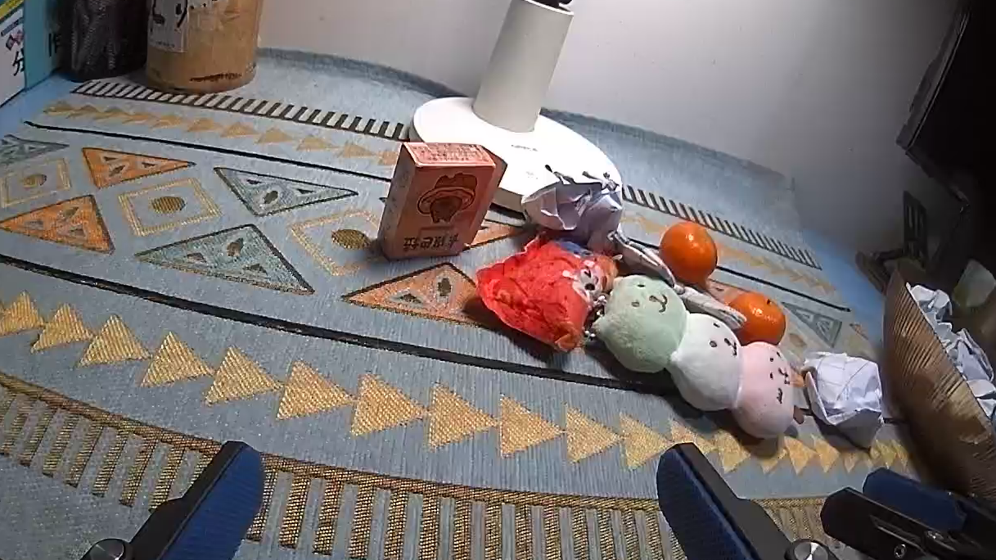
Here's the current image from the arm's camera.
Against the white lamp, in depth from the camera, the red wrapper is closer.
For the white lamp versus the red wrapper in the camera frame, the vertical direction is up.
